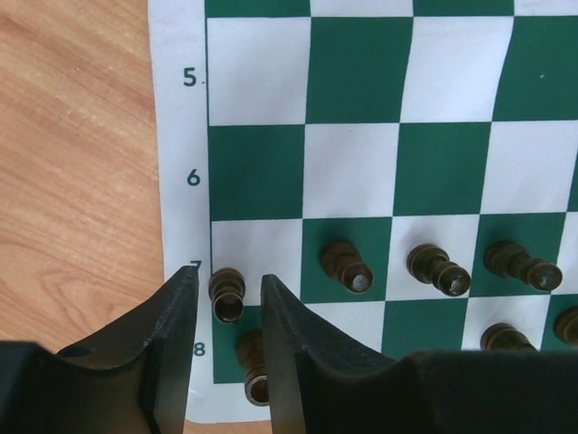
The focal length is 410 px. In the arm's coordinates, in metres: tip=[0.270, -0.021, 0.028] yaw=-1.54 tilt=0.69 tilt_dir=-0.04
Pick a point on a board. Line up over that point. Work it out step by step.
Board: at (397, 124)
Where the gripper would land: (226, 272)
Error right in the image ~ 0.066 m
Error up in the image ~ 0.057 m
Image right, in the arm's axes = (cos(yaw), sin(yaw)) = (cos(-1.54), sin(-1.54)) = (0.031, -1.000)
Image up, in the arm's axes = (-sin(yaw), cos(yaw)) = (1.000, 0.031)
Move = error right * image right + error up * image up = 0.066 * (0.031, -1.000) + 0.057 * (1.000, 0.031) = (0.059, -0.064) m
New position = tip + move = (0.270, -0.021) + (0.059, -0.064) = (0.329, -0.085) m
Distance to move = sqrt(0.059**2 + (-0.064)**2) = 0.087 m
Lined up before moving (within 0.02 m)? 0.087 >= 0.02, so no
